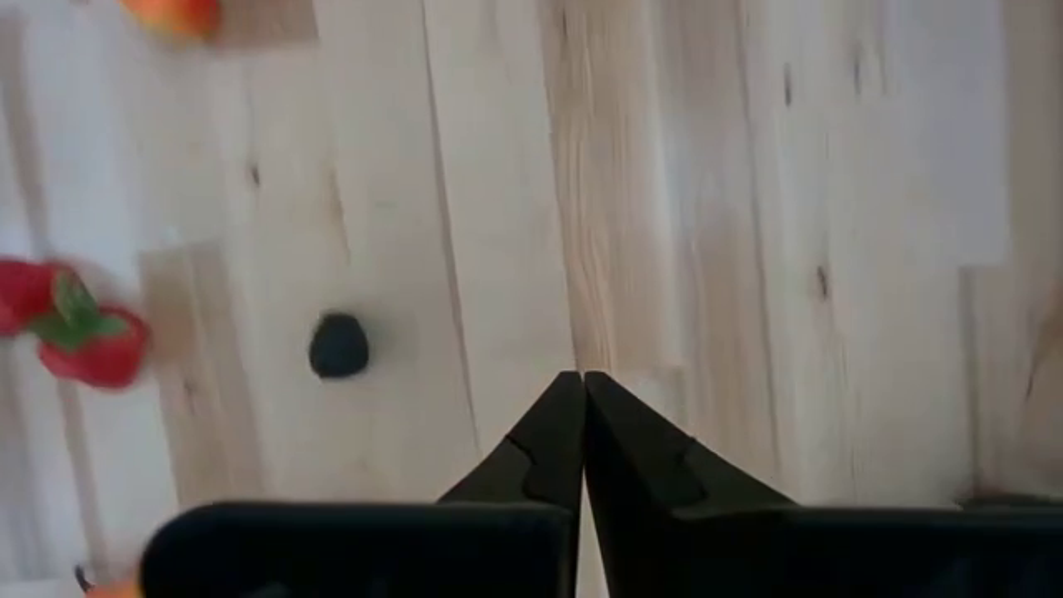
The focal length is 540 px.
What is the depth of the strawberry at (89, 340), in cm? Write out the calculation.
Actual size ≈ 2.9 cm
Edge pixels: (71, 377), (107, 306)
Size in the image = √((107 − 71)² + (377 − 306)²) = 80 px
Distance = focal length × actual size ÷ size in the image = 540 × 2.9 ÷ 80 = 19.6 cm
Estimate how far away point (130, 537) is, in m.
0.236
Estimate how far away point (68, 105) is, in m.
0.221
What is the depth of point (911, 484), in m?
0.222
